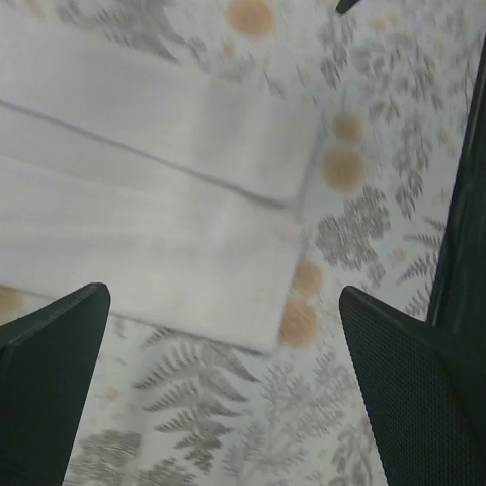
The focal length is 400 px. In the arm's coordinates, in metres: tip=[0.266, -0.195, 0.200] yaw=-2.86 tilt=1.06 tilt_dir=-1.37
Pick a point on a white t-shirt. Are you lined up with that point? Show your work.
White t-shirt: at (112, 193)
Where the gripper would land if lowered vertically: (195, 308)
Error right in the picture: about -0.071 m
Error up in the picture: about 0.096 m
Picture right, in the arm's axes = (cos(yaw), sin(yaw)) = (cos(-2.86), sin(-2.86)) = (-0.961, -0.278)
Picture up, in the arm's axes = (-sin(yaw), cos(yaw)) = (0.278, -0.961)
Move = error right * picture right + error up * picture up = -0.071 * (-0.961, -0.278) + 0.096 * (0.278, -0.961) = (0.095, -0.073) m
New position = tip + move = (0.266, -0.195) + (0.095, -0.073) = (0.361, -0.268) m
Distance to move = sqrt(0.095^2 + (-0.073)^2) = 0.120 m
Lined up (within 0.02 m)? 0.120 >= 0.02, so no
